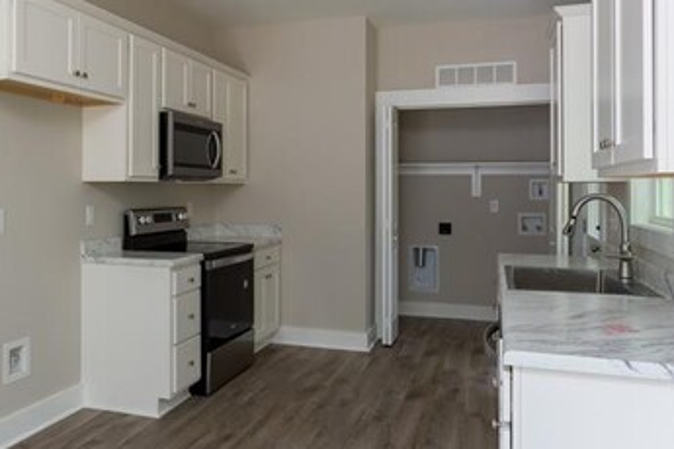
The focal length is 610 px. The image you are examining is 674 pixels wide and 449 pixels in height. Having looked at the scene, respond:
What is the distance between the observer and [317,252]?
4.89m

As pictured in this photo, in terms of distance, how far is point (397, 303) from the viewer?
229 inches

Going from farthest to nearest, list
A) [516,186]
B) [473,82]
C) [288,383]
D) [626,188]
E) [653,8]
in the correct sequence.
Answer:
[516,186]
[473,82]
[288,383]
[626,188]
[653,8]

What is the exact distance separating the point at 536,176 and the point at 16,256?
4643 millimetres

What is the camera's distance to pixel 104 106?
3324mm

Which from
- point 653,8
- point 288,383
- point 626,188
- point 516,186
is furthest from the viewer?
point 516,186

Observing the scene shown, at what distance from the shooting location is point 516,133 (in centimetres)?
609

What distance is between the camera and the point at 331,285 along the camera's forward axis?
4.88m

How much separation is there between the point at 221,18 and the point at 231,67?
1.29 feet

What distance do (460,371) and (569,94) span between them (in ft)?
7.51

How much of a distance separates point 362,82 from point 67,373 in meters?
2.92

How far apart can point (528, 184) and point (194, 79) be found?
3444 millimetres

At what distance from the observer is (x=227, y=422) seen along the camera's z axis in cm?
336

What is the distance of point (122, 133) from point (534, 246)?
413 cm

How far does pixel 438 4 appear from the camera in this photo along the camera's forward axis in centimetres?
442

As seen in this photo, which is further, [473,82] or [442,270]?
[442,270]

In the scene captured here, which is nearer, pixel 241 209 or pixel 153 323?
pixel 153 323

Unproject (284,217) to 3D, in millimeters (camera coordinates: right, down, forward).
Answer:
(-446, -65, 4961)

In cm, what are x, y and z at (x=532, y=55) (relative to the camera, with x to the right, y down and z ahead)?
(149, -132, 478)

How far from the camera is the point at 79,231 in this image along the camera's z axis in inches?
134

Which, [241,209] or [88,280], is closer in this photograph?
[88,280]

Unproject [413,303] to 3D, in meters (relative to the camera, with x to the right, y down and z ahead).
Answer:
(0.74, 0.78, 6.33)

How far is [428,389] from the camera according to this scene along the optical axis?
13.2ft
